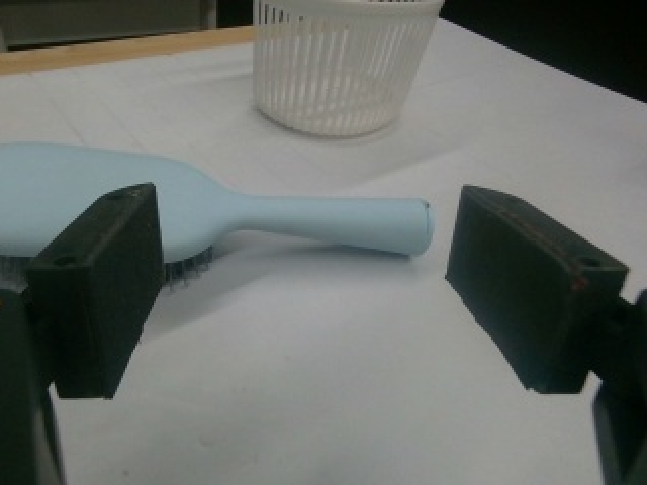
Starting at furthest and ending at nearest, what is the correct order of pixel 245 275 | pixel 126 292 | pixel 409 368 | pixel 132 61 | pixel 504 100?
pixel 504 100 > pixel 132 61 > pixel 245 275 > pixel 409 368 > pixel 126 292

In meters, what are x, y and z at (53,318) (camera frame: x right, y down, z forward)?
(-0.045, 0.013, 0.069)

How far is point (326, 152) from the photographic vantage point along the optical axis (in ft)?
1.028

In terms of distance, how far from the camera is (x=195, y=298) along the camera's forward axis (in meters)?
0.198

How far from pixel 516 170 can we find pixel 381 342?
21.0 cm

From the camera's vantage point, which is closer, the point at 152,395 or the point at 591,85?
the point at 152,395

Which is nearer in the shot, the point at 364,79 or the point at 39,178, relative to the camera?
the point at 39,178

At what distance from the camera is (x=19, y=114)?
0.283 m

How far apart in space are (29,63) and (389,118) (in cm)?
32.6

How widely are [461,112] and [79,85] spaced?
1.064ft

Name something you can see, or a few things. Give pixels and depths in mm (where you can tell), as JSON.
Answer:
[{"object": "basket", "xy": [342, 61], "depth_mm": 285}, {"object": "hairbrush", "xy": [162, 209]}]

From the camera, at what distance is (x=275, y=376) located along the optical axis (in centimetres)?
17.7

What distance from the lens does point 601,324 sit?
7.9 centimetres

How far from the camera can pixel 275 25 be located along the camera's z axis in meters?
0.281

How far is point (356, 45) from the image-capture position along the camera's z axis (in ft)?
0.918

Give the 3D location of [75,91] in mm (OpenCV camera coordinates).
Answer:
(-189, -115, 318)

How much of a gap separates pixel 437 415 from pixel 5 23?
1.694 metres

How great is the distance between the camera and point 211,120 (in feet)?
1.049
